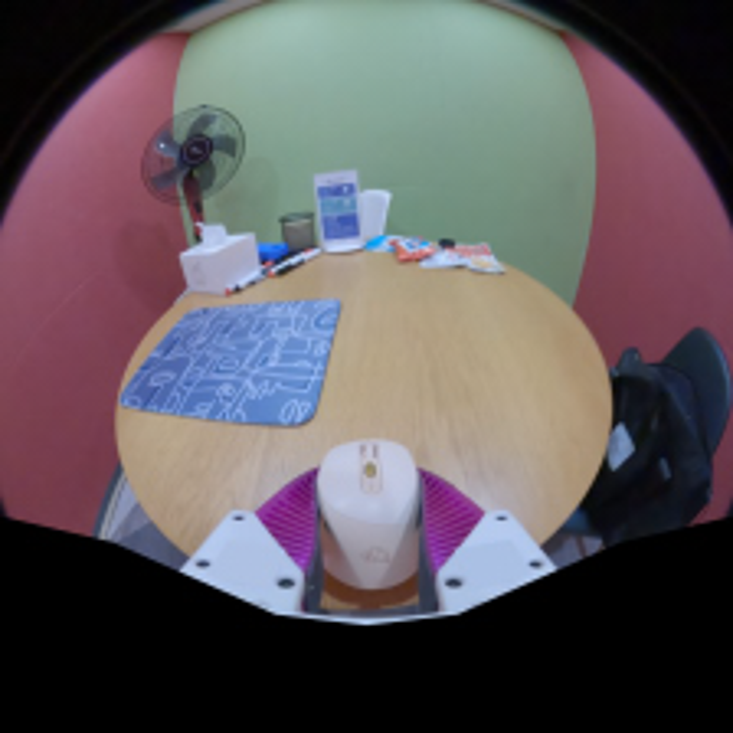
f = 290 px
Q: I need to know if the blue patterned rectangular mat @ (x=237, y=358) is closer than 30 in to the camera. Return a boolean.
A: true
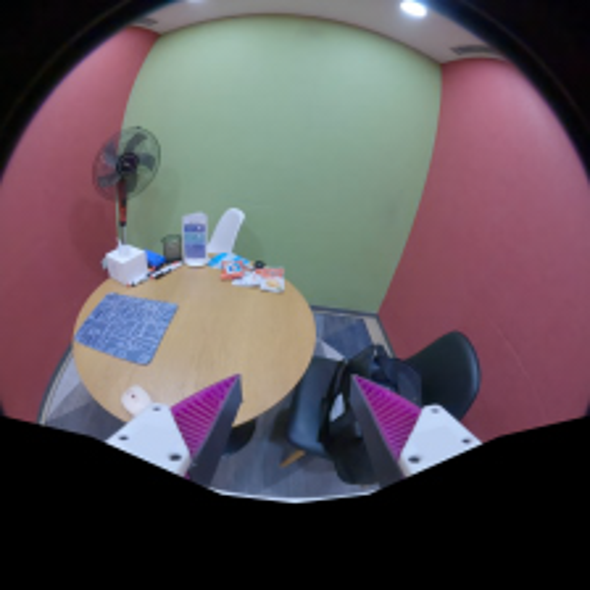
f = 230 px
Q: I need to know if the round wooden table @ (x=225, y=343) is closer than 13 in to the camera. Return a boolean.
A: false
